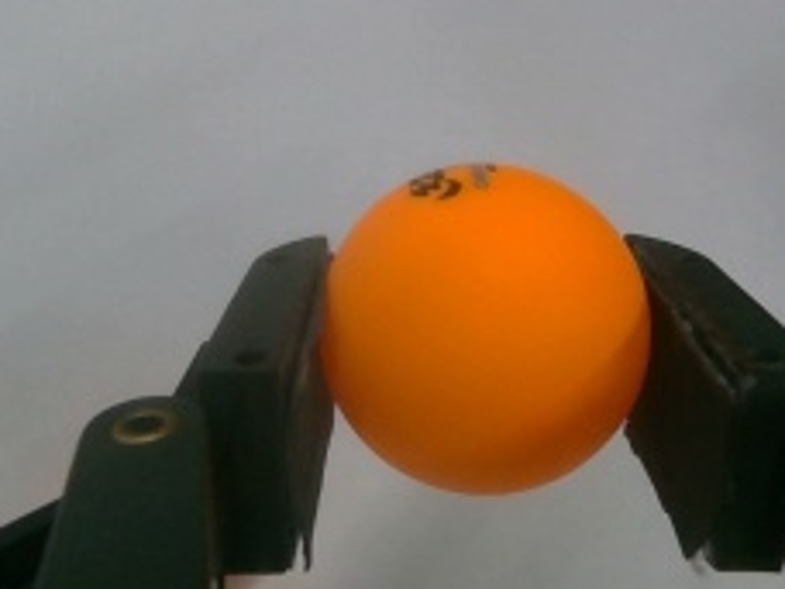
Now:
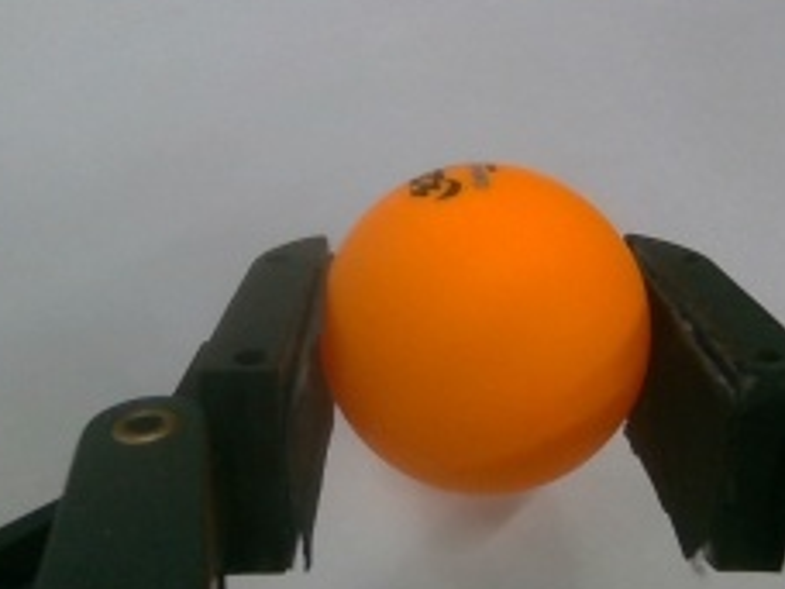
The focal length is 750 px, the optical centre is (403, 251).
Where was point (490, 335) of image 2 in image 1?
moved
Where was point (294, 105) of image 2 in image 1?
out of view
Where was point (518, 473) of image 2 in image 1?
on the gripper
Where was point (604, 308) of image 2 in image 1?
on the gripper
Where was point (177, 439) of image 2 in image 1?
on the gripper
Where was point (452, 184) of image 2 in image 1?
on the gripper
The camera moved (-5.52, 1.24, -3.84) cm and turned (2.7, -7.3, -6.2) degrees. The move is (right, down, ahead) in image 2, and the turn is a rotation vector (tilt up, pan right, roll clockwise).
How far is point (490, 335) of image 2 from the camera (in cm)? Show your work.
Match in image 1: it moved, so can't triangulate
Depth by eye ≈ 6.7 cm
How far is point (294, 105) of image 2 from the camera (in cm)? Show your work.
Match in image 1: out of view, so can't triangulate
Depth by eye ≈ 28.0 cm
